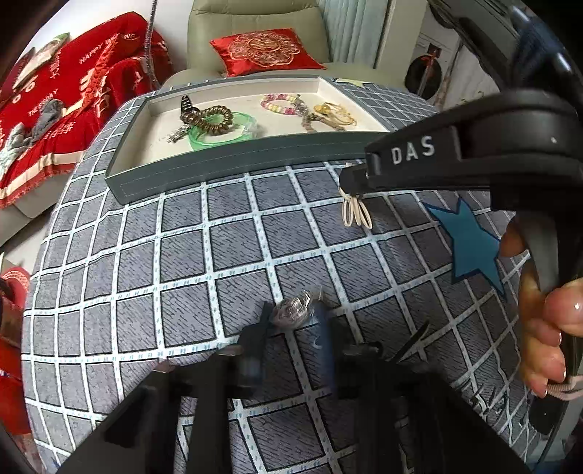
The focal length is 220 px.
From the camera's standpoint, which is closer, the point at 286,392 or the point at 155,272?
the point at 286,392

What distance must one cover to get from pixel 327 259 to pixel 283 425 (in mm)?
110

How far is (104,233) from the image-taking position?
147 mm

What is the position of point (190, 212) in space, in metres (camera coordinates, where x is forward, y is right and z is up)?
(0.165, -0.084, 0.030)

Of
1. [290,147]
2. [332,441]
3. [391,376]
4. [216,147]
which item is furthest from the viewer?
[290,147]

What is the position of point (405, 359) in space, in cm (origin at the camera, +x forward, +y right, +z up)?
(12.0, 7.2, -7.1)

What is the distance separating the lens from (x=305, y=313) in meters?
0.13

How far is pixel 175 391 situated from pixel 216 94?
0.37 meters

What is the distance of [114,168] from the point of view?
149 millimetres

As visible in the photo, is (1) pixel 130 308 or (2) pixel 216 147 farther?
(2) pixel 216 147

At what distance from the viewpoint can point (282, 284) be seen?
0.14 m

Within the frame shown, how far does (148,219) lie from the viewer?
15.7 cm

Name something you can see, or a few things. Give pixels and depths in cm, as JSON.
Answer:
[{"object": "gold hair clip", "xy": [338, 113], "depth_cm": 27.7}, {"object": "small silver pendant", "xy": [291, 312], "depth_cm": 13.1}, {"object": "grey checked tablecloth", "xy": [190, 255], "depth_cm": 14.5}]

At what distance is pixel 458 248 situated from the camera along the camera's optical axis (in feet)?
0.57

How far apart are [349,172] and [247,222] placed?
8.1 cm

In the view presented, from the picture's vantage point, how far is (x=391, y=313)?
13.6cm

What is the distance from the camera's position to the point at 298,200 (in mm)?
181

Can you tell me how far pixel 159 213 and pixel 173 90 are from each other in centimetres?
24.0
